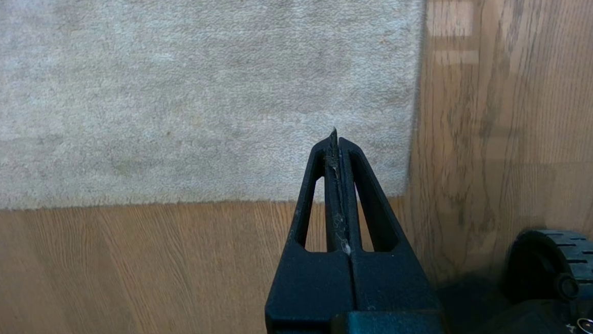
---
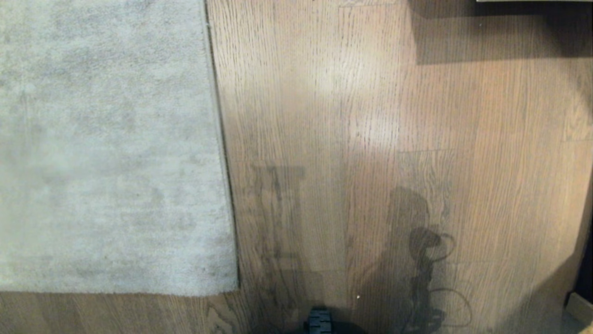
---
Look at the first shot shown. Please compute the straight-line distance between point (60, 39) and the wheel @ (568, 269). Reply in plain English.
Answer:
They're about 71.6 cm apart.
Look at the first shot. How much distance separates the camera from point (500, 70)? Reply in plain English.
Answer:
It's roughly 42.5 cm from the lens.
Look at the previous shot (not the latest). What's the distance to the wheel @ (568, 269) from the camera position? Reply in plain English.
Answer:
I'd estimate 40.5 cm.
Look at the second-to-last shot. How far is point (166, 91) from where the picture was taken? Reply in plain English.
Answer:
Depth: 45.4 cm.
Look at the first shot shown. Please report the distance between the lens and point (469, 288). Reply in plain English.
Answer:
Close to 49.4 cm.
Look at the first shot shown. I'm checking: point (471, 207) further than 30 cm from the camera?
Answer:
Yes
